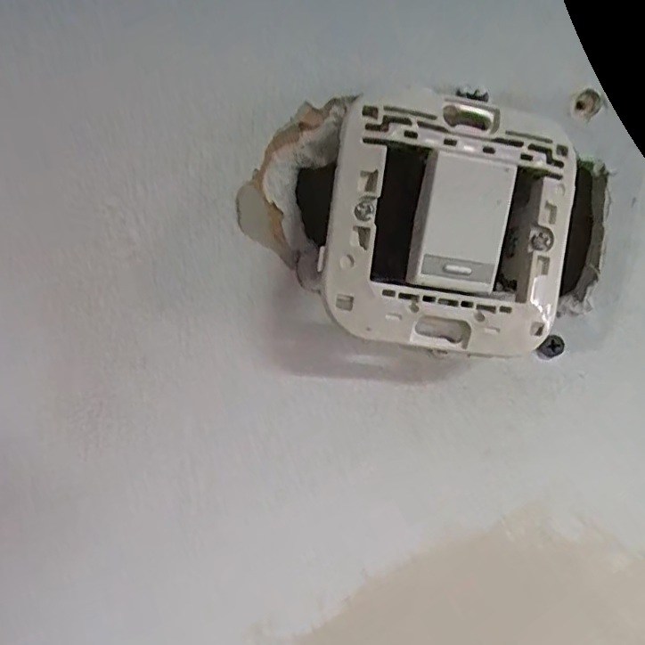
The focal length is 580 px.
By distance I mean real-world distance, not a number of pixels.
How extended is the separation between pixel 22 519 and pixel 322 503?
10.7 centimetres

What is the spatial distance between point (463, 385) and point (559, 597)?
0.098 metres

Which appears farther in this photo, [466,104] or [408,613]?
[408,613]

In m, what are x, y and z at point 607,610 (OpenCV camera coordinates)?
(0.110, 0.112, 0.225)

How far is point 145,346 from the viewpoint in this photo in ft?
0.630

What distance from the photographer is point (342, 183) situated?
0.156m

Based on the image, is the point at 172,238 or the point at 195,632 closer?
the point at 172,238

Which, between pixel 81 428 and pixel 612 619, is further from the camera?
pixel 612 619

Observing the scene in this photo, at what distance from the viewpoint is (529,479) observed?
20.8cm

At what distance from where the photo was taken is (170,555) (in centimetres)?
21.8

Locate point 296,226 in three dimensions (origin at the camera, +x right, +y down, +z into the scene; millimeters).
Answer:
(-8, -30, 182)

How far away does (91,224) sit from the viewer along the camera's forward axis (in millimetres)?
181

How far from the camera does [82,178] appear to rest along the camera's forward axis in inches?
6.85

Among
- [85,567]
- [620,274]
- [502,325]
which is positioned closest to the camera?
[502,325]

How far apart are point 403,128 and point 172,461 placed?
0.133 m

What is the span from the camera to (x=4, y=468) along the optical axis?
198mm

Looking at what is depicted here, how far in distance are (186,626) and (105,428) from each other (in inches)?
3.56

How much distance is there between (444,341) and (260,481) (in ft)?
0.287

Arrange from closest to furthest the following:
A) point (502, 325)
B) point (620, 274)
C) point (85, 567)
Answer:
point (502, 325), point (620, 274), point (85, 567)

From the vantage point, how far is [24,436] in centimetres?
19.6

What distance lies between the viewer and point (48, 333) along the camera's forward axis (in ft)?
0.626

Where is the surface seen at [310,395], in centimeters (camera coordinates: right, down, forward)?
(-0.4, 2.5, 19.7)

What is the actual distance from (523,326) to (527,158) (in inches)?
1.85
